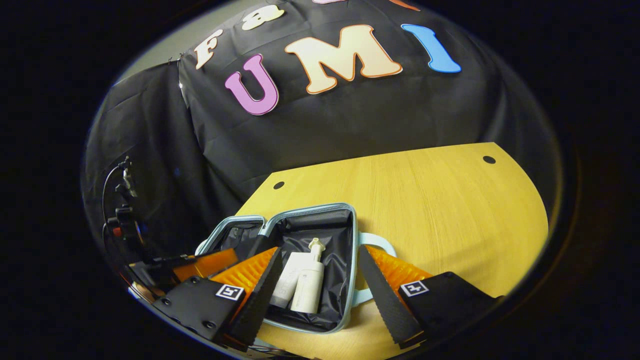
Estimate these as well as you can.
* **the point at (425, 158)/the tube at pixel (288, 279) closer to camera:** The tube at pixel (288, 279)
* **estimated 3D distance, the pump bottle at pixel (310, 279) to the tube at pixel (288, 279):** 5 cm
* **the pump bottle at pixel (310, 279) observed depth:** 26 cm
